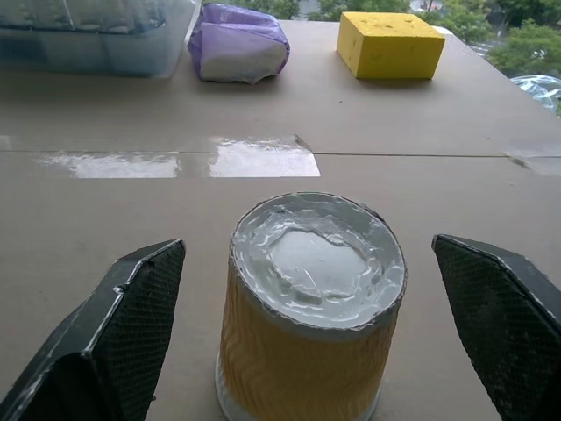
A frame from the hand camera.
Which has the larger distance to the camera, the spot at pixel [321, 157] or the spot at pixel [100, 401]? Reply in plain English.
I'd go with the spot at pixel [321, 157].
Is it the spot at pixel [387, 282] or the spot at pixel [226, 51] that's closer to the camera? Reply in plain English.
The spot at pixel [387, 282] is closer.
What distance separates the spot at pixel [323, 103] from the camera? Reply in plain English.
The depth is 34.9 centimetres.
please estimate depth for the spot at pixel [439, 219]
Reply in plain English.
22.8 centimetres from the camera.
